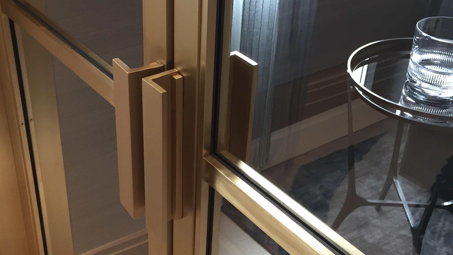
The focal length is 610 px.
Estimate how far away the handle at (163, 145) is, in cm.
67.6
